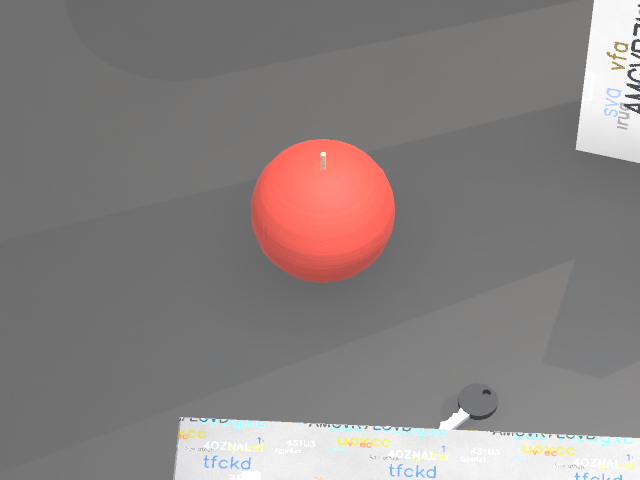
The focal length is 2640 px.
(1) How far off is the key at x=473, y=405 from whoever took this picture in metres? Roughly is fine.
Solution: 1.2 metres
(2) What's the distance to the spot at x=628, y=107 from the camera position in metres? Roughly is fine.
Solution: 1.3 metres
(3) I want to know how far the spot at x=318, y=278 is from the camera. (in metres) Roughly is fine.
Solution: 1.2 metres
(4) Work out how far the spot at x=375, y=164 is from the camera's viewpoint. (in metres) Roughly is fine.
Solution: 1.3 metres
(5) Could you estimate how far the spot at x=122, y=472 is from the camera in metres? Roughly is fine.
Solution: 1.2 metres
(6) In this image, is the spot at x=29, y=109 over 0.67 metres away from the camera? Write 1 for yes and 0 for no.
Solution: 1
